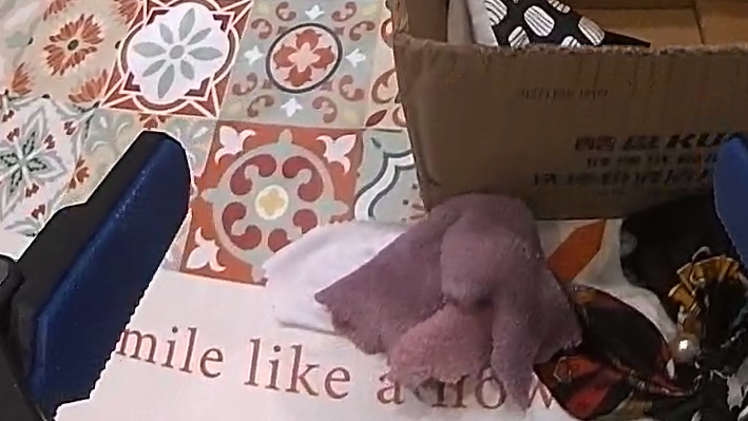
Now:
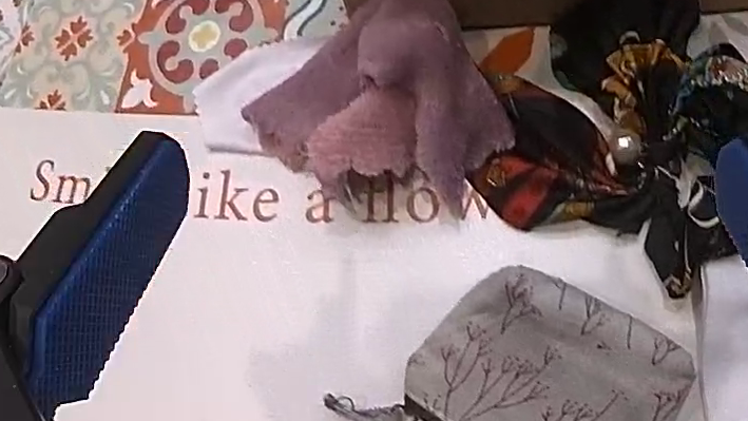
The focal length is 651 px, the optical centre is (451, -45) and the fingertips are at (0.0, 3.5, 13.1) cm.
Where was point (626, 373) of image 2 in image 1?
out of view
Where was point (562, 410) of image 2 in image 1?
out of view
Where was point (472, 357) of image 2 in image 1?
out of view
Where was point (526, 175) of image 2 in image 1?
[592, 375]
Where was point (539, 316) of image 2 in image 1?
out of view
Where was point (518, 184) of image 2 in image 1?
[583, 382]
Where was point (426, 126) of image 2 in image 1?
[504, 337]
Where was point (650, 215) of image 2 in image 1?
[700, 410]
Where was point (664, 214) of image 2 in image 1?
[713, 411]
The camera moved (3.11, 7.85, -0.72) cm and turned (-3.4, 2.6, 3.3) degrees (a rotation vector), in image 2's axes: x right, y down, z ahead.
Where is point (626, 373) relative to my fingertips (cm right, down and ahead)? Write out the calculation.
Same point in image 1: out of view, so can't triangulate
Estimated depth ≈ 19.9 cm
Right of the camera ≈ 6.5 cm
Down from the camera ≈ 15.5 cm
From the fingertips = (right, down, depth) - fingertips = (6.5, 15.5, 19.9) - (0.0, 3.5, 13.1) = (6.5, 12.0, 6.8) cm
Is that point where the fingertips would close? no
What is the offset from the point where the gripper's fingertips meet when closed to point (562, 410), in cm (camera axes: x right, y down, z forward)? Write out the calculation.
Same point in image 1: out of view, so can't triangulate
Estimated depth ≈ 20.0 cm
Right of the camera ≈ 4.2 cm
Down from the camera ≈ 17.3 cm
From the fingertips = (right, down, depth) - fingertips = (4.2, 17.3, 20.0) - (0.0, 3.5, 13.1) = (4.2, 13.8, 6.9) cm
Is that point where the fingertips would close? no
